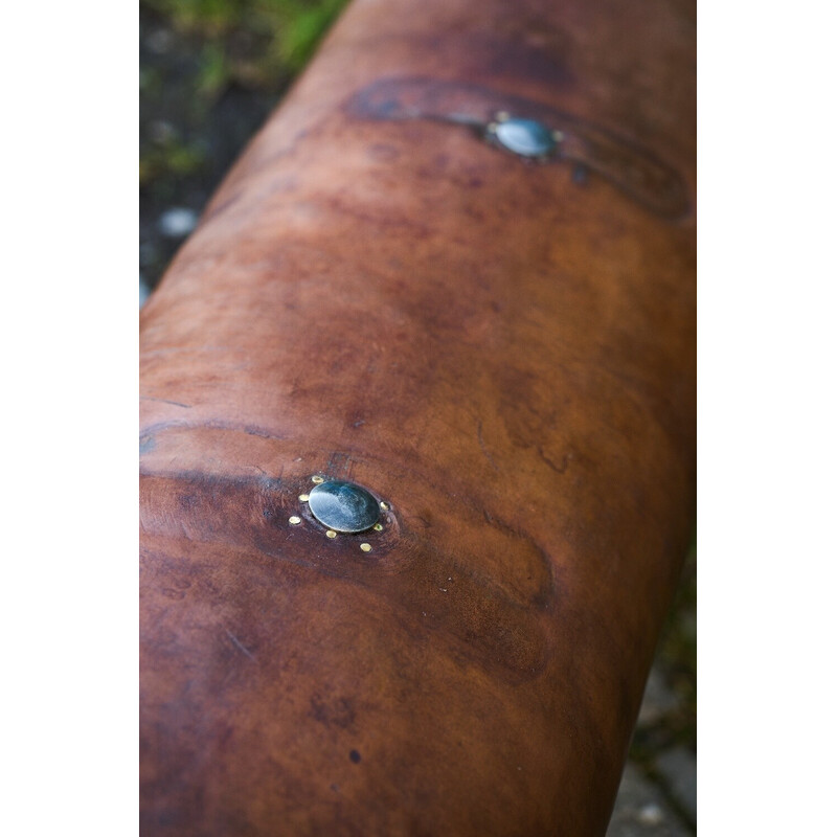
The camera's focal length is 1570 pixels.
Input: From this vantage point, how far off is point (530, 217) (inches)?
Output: It's about 23.0 inches away.
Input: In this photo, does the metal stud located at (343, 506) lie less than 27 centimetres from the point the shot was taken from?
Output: No.
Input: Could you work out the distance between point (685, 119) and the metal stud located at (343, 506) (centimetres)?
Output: Around 27.9 centimetres, point to point.
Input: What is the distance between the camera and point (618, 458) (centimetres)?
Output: About 53.9 centimetres from the camera.
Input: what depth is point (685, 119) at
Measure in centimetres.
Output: About 66.3 centimetres from the camera.
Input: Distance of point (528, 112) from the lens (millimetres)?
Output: It's 628 millimetres away.
